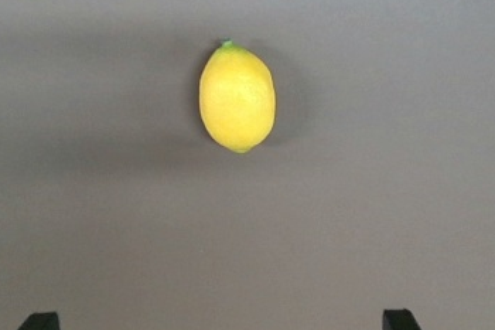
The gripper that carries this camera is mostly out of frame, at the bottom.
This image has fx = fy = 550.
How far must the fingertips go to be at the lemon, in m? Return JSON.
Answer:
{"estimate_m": 0.269}
